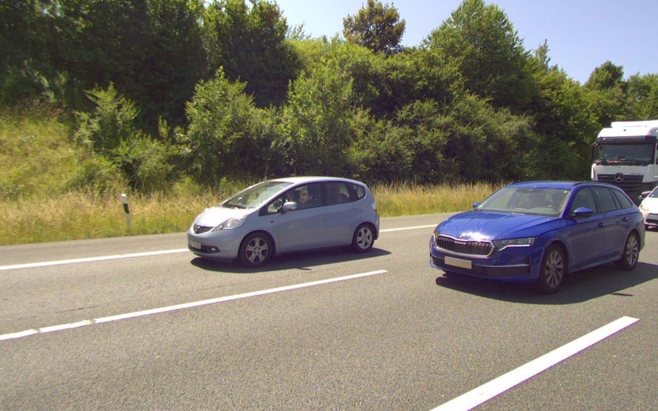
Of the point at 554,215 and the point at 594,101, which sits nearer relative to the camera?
the point at 554,215

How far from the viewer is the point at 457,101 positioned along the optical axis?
28.8m

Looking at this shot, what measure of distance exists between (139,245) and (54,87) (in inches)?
529

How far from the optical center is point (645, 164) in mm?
18667

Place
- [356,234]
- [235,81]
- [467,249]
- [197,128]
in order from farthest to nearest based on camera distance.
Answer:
[235,81]
[197,128]
[356,234]
[467,249]

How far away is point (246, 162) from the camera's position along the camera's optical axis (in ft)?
69.6

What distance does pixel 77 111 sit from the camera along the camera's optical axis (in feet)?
63.6

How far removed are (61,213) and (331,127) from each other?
11.1 metres

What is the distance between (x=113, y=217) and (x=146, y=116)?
34.8 ft

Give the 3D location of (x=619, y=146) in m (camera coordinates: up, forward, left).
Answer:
(2.52, 20.36, -12.87)

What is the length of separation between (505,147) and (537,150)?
3471 mm

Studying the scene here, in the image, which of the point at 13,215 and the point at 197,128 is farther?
the point at 197,128

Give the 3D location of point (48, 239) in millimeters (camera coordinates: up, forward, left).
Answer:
(-751, 10910, 6483)

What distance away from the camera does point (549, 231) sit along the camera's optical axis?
238 inches

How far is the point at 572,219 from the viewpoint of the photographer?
6.53 metres

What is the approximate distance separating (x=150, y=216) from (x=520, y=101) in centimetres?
2992

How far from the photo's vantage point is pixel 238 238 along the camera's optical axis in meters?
7.68

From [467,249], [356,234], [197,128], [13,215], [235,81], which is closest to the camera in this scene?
[467,249]

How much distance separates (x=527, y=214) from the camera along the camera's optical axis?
6.48m

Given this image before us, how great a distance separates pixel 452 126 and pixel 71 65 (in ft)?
66.2

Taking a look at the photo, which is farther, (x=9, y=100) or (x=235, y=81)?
(x=235, y=81)

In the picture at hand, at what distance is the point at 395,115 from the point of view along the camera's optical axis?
30.3 metres

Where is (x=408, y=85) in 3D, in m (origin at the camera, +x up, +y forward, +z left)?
(7.28, 28.77, -4.98)
